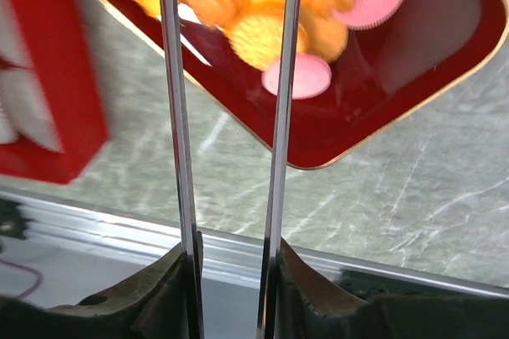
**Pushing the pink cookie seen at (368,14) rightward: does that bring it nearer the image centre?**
no

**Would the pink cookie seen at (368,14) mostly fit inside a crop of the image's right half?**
yes

